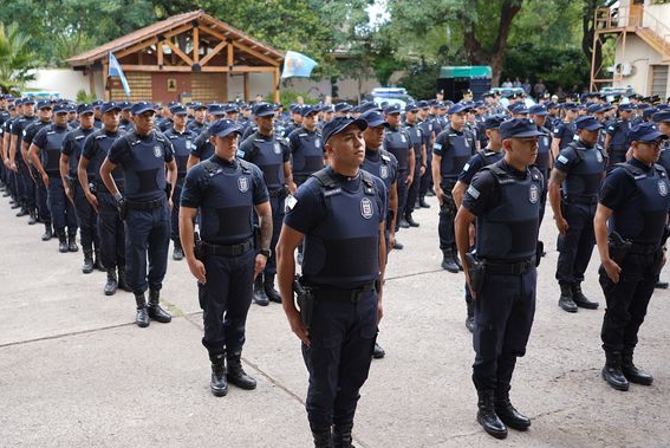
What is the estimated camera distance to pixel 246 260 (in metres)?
5.01

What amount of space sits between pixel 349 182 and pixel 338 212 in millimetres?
186

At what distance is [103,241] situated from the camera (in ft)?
24.4

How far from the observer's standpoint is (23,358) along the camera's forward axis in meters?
5.62

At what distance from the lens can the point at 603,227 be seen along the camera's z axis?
16.8ft

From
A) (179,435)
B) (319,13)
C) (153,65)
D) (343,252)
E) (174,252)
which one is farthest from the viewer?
(319,13)

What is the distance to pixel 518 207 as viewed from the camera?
14.4ft

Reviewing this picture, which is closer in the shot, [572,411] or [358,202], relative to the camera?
[358,202]

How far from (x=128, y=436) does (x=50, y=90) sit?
2533 centimetres

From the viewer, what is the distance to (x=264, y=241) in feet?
16.9

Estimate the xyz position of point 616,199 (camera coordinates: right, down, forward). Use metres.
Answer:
(2.00, -0.17, 5.15)

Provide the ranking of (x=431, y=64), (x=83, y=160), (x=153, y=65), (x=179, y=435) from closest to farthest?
1. (x=179, y=435)
2. (x=83, y=160)
3. (x=153, y=65)
4. (x=431, y=64)

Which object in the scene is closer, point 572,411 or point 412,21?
point 572,411

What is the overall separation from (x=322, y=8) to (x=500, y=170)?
27946mm

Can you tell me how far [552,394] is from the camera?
16.8 feet

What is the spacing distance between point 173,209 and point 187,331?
388 cm

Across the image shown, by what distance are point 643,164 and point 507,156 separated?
1.42 metres

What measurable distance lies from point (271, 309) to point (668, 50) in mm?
25043

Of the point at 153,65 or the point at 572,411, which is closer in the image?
the point at 572,411

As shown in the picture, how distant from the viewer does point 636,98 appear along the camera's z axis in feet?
67.5

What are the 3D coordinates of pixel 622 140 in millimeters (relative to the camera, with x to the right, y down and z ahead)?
(5078, -1483, 12852)

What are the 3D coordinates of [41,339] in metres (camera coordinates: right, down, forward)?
(-2.57, 1.02, 6.07)

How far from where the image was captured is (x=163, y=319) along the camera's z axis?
6.56 metres
